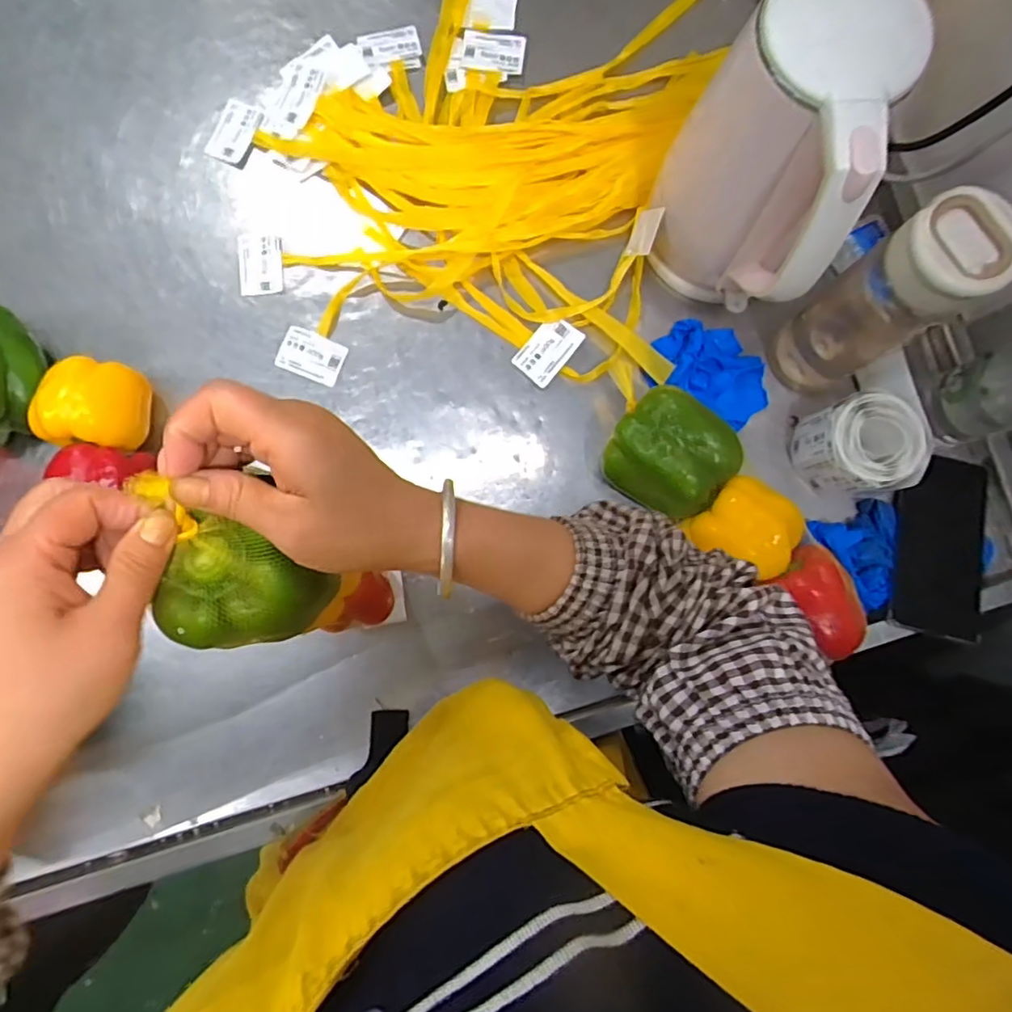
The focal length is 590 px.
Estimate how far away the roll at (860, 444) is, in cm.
52.6
